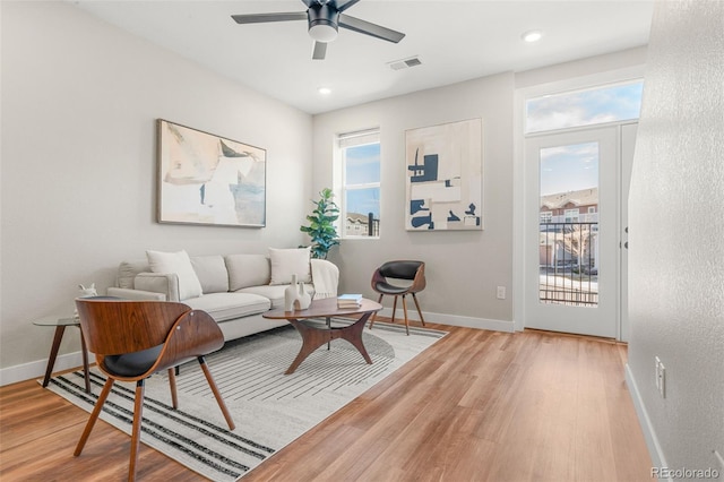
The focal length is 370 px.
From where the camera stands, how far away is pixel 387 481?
1.55 metres

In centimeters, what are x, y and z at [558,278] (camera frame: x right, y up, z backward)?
(213, -41, -405)

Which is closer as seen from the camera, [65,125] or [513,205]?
[65,125]

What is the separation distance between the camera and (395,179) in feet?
16.2

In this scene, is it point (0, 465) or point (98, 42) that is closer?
point (0, 465)

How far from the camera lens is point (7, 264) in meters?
2.65

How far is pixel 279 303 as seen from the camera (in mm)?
3770

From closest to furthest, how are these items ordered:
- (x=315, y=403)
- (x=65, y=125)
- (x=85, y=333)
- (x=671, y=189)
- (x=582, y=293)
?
(x=671, y=189) → (x=85, y=333) → (x=315, y=403) → (x=65, y=125) → (x=582, y=293)

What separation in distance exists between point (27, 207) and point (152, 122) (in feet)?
4.27

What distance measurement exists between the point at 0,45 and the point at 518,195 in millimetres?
4643

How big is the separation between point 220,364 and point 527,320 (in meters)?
3.25

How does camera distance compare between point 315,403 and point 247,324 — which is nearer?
point 315,403

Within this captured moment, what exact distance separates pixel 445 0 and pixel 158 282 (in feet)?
10.3

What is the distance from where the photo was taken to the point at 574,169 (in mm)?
3969

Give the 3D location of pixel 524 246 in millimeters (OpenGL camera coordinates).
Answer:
(1826, -57, -4211)

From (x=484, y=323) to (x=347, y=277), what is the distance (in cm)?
196

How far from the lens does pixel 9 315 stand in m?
2.67

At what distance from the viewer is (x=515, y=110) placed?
4.21m

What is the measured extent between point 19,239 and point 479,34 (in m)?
4.10

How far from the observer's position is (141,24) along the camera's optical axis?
329 centimetres

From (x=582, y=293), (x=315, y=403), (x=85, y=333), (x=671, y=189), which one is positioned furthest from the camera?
(x=582, y=293)

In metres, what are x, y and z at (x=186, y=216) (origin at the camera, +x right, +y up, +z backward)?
(-1.81, 0.25, -3.86)

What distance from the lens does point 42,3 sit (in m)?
2.83
